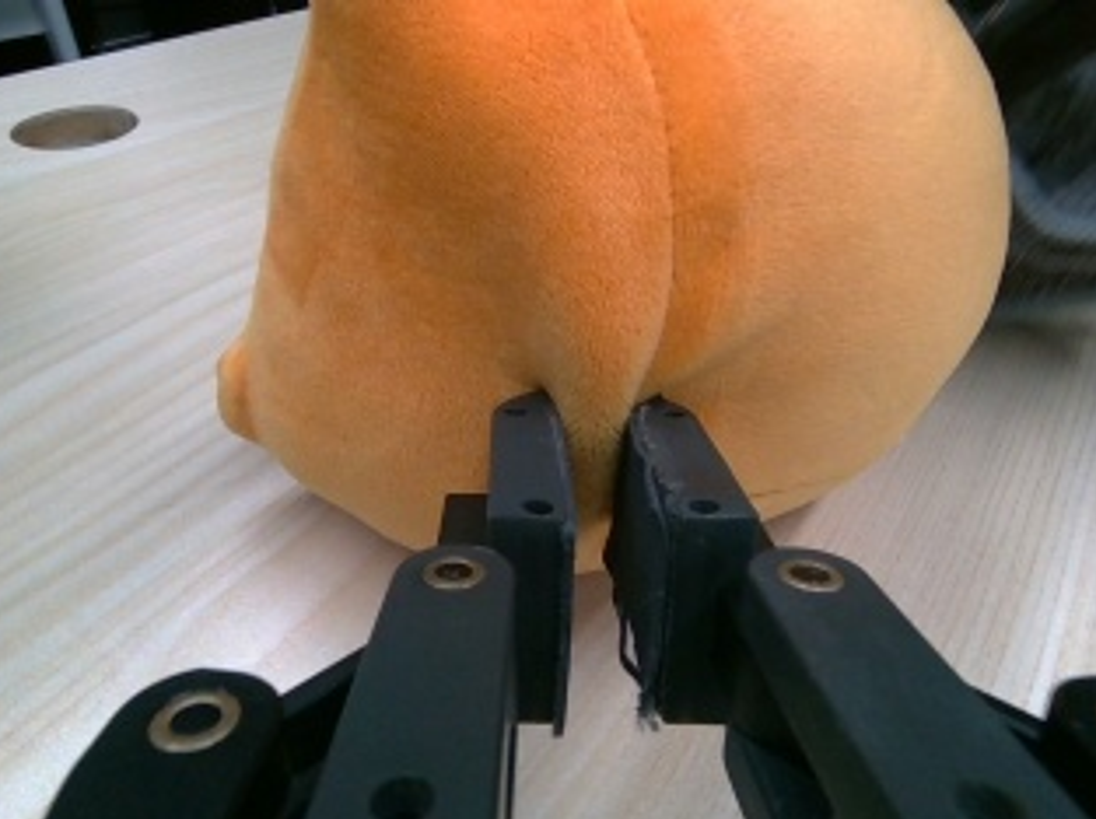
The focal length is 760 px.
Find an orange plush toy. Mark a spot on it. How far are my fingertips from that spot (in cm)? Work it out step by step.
Where the fingertips would meet: pixel (586, 470), depth ≈ 11.4 cm
Orange plush toy: pixel (628, 201), depth ≈ 10.2 cm
Ahead = object depth - fingertip depth = 10.2 - 11.4 = -1.2 cm
Right of the fingertips ≈ 0.5 cm
Down from the fingertips ≈ -3.7 cm
Total distance = √(ahead² + right² + down²) = √((-1.2)² + 0.5² + (-3.7)²) = 3.9 cm
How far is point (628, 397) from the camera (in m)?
0.097
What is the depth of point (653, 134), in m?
0.096
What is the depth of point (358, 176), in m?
0.111
